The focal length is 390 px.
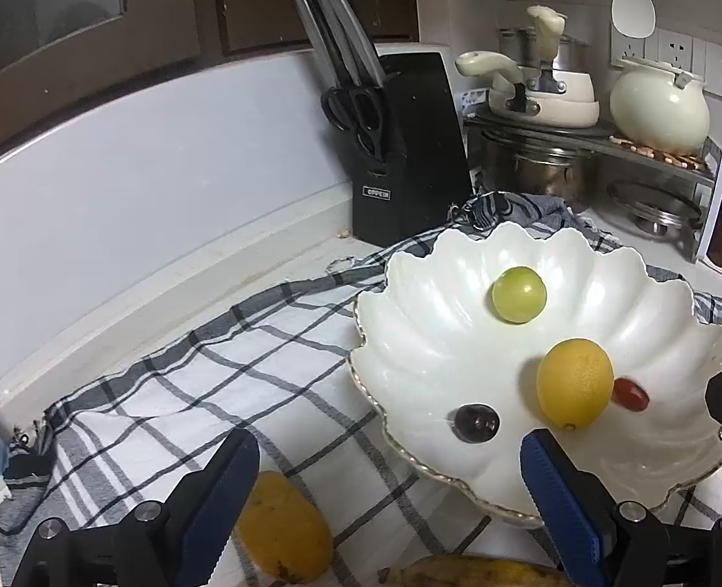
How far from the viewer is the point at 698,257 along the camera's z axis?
0.374m

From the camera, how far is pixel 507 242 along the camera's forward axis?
0.344 meters

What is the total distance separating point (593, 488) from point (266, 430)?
0.244m

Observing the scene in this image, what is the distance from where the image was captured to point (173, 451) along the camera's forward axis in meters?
0.259

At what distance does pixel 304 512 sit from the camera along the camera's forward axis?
0.184 meters

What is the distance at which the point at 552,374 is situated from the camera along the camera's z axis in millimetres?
220

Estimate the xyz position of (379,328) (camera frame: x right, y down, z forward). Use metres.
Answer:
(0.013, 0.025, 0.277)

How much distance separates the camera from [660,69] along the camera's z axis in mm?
328

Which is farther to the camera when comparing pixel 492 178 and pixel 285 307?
pixel 492 178

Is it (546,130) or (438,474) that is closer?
(438,474)

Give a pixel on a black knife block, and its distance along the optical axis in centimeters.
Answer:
(401, 149), 40.0 centimeters

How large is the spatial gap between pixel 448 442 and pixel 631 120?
49.7cm

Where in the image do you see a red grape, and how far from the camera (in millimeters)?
(631, 395), 227 millimeters

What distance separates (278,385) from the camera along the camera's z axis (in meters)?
0.307

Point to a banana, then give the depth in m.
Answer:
[482, 582], 0.143 m

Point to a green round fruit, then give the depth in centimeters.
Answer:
[518, 294], 30.3 centimeters

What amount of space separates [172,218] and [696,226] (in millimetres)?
667

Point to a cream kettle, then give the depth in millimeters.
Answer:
(659, 108), 352 millimeters

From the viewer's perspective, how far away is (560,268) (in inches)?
13.01

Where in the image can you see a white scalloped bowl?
(432, 343)

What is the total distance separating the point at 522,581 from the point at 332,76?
465 mm

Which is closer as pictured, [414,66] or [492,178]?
[414,66]

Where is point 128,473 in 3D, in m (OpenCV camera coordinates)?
(-0.189, 0.137, 0.242)
